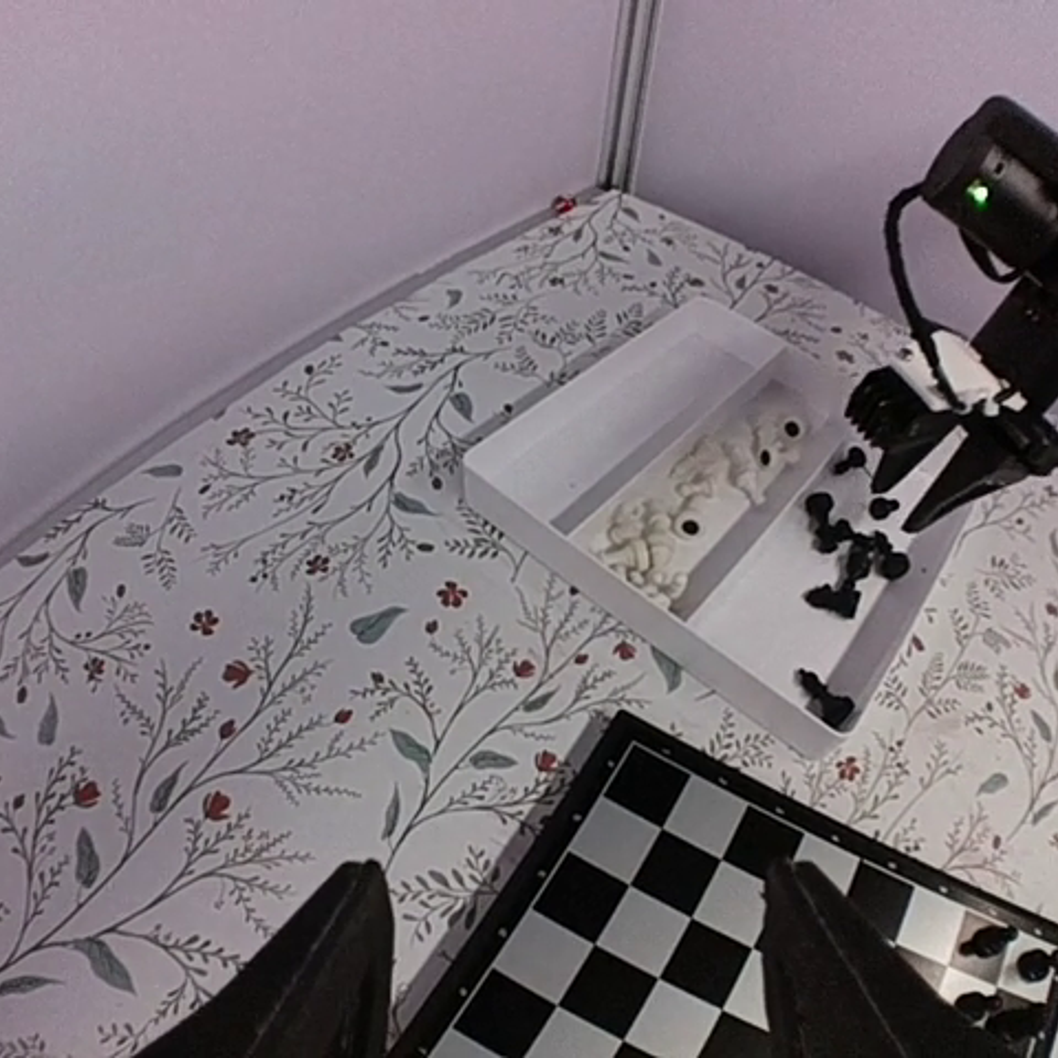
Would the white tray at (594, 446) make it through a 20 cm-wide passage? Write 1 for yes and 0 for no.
0
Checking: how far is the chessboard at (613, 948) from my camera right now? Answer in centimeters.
28.4 cm or so.
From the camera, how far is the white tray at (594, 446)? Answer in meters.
Close to 0.495 m.
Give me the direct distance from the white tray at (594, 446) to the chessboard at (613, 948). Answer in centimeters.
It's about 31.2 cm.
